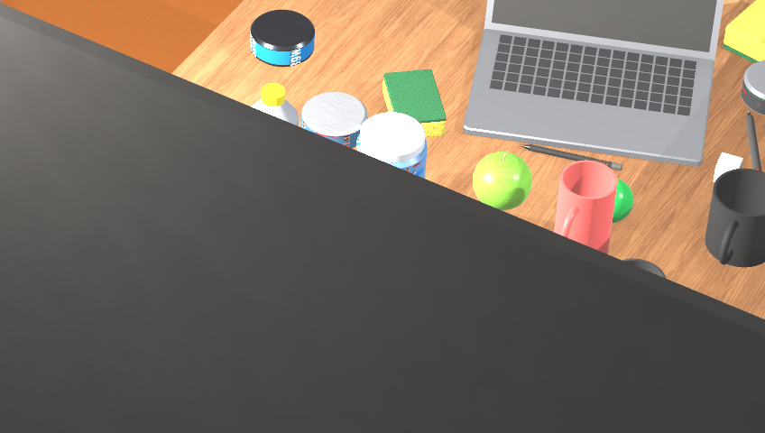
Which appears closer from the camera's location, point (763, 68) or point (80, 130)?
point (80, 130)

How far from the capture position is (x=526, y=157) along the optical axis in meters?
3.709

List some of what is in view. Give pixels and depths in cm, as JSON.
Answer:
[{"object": "mug", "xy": [586, 204], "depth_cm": 349.5}]

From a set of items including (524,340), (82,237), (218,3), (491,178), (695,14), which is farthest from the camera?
(218,3)

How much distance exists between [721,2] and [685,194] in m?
0.303

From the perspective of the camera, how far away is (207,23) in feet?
17.267

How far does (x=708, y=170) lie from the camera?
370.6cm

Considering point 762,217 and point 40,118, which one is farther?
point 762,217

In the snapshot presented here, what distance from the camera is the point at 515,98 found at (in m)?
3.774

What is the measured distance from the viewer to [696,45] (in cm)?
384.5

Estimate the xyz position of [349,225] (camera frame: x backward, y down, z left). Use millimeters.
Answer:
(-3115, 10, 35)

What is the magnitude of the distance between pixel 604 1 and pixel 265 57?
1.498 feet

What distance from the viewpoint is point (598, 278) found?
9.734 ft

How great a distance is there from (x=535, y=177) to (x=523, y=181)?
0.088m

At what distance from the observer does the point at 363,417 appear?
10.828 ft

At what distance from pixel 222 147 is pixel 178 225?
156 mm

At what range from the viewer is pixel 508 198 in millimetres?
3594

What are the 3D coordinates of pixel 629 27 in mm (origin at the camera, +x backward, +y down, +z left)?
(-3849, -251, -328)
